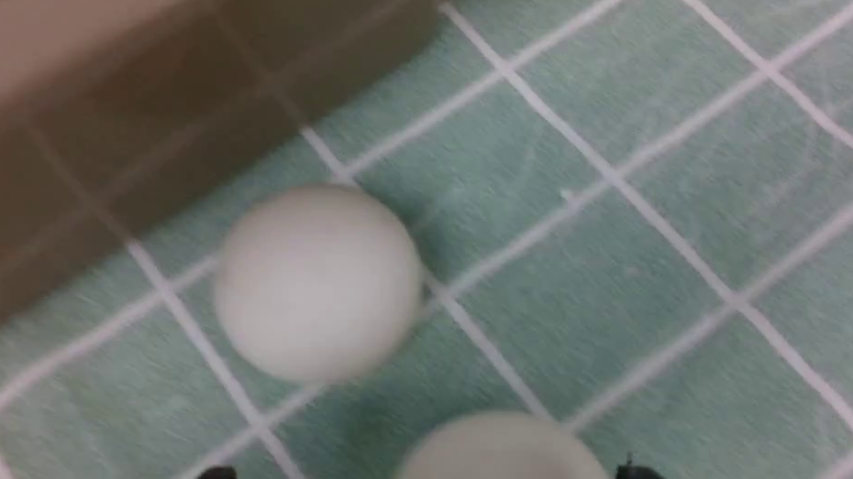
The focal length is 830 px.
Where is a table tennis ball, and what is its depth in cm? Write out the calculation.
Pixel: (318, 279)
Edge pixels: (214, 283), (421, 283)
Span in pixels = 421 - 214 = 207 px
Actual span ≈ 4.0 cm
Depth = focal length × actual span / span in pixels = 830 × 4.0 / 207 = 16.0 cm
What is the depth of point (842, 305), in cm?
18.1
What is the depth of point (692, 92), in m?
0.203
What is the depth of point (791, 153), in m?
0.196
